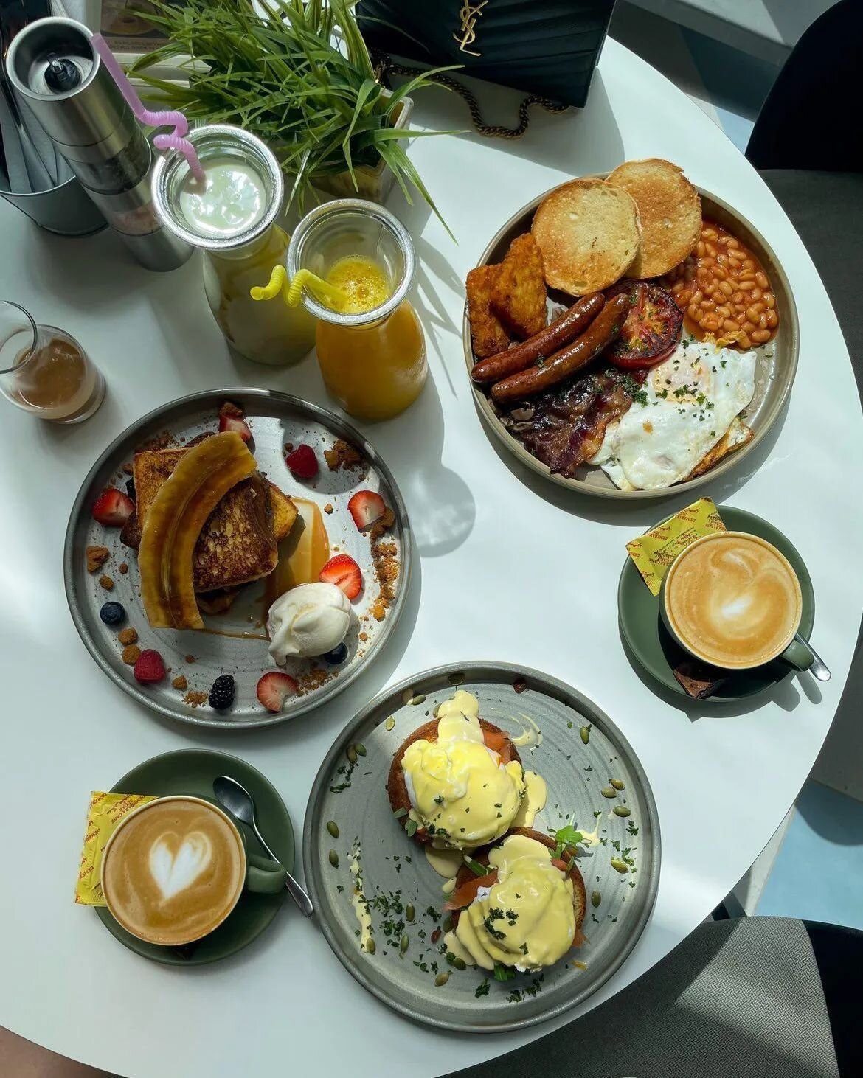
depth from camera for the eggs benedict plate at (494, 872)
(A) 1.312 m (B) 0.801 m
B
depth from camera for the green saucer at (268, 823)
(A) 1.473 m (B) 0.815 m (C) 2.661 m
B
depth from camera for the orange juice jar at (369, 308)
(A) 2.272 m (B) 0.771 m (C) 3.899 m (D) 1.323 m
B
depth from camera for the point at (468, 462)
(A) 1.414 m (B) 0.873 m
B
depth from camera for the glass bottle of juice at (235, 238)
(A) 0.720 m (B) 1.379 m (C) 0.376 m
A
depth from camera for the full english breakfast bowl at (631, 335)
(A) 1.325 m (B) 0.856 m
B
